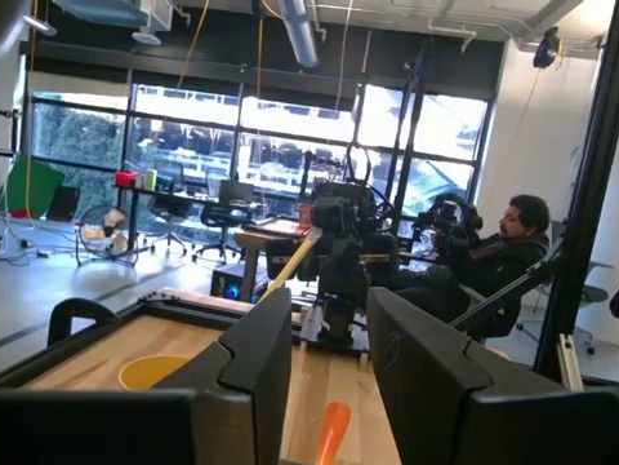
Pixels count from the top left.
measured depth of the yellow cup at [143, 372]: 386 mm
fingertips to the orange handle at [338, 412] along approach axis: 170 mm
end effector line-up move for the orange handle at [338, 412]: Right: 25 mm, down: 191 mm
the yellow cup at [143, 372] left/right from fingers: Left: 150 mm
